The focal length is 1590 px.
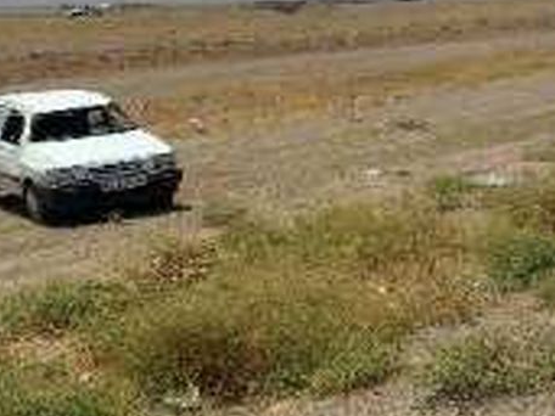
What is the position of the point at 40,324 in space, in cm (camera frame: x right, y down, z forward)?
(-209, 103, 1402)

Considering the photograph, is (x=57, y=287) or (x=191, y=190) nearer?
(x=57, y=287)

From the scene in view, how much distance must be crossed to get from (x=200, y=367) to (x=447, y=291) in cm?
212

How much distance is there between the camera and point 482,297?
11977 millimetres

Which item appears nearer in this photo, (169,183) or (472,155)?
(169,183)

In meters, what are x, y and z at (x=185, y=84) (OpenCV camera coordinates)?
(-3.17, -4.26, 54.72)

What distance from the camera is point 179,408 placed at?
406 inches

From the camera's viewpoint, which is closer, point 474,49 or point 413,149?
point 413,149

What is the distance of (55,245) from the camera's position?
64.9 ft

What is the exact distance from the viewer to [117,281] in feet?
50.4

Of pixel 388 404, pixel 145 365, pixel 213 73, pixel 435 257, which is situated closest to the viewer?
pixel 388 404

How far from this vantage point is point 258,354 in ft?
34.9

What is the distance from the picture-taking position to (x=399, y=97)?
41.8 m

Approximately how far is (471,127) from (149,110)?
13616 millimetres

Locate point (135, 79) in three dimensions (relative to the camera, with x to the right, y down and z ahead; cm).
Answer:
(-522, -472, 5830)

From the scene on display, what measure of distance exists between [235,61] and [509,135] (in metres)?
39.3

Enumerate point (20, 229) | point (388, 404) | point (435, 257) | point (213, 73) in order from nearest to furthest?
point (388, 404) → point (435, 257) → point (20, 229) → point (213, 73)

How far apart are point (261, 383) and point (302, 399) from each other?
67cm

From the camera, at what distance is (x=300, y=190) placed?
22.9 metres

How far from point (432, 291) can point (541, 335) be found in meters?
2.48

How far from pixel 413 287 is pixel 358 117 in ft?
75.1

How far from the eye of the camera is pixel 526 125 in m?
30.9

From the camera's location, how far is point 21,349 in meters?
13.2
